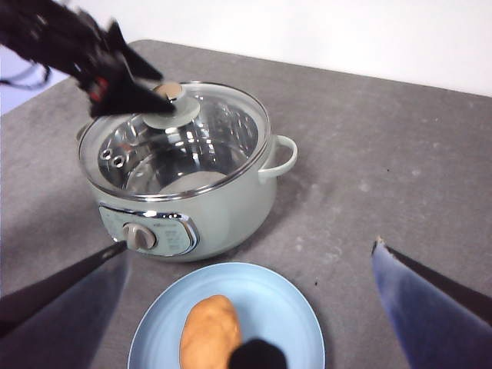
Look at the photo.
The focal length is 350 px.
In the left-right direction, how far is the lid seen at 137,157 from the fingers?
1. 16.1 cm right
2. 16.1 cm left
2
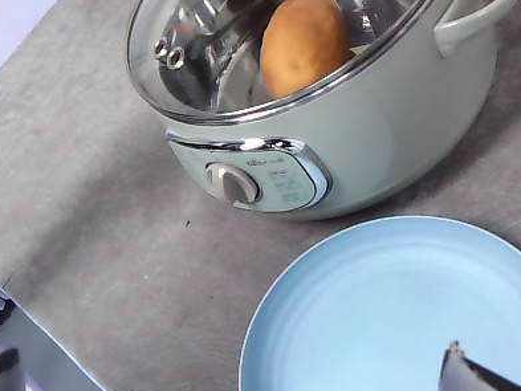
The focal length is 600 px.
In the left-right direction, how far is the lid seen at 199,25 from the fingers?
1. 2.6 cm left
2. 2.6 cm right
1
